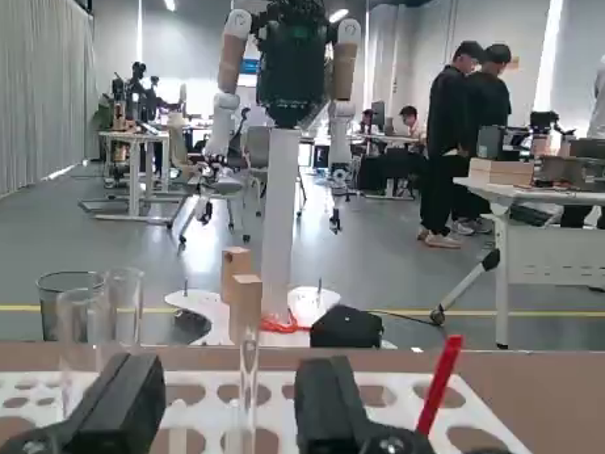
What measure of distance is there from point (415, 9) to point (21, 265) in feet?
20.30

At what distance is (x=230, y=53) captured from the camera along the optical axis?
1870mm

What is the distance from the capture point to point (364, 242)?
423.8 centimetres

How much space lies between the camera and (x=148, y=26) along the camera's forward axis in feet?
22.71

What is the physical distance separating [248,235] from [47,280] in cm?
221.2

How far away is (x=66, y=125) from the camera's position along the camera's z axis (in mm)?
6957

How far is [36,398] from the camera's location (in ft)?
0.65

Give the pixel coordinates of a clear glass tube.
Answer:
[250, 382]

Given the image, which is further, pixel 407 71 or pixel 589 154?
pixel 407 71

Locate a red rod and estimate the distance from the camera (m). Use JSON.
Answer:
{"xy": [442, 382], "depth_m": 0.166}

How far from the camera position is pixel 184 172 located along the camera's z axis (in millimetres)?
3674

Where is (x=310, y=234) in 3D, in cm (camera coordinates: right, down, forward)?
(5.9, 5.9, 434.9)

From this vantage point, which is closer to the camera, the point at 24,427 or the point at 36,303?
the point at 24,427

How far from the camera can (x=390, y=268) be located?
11.627 feet

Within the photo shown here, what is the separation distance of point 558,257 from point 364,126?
483.3 centimetres

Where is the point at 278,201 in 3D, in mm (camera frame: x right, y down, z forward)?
(-96, -102, 2003)

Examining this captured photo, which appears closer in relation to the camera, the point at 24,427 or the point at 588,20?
the point at 24,427

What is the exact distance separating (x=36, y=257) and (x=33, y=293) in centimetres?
67.1

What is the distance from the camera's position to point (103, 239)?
3.63 m
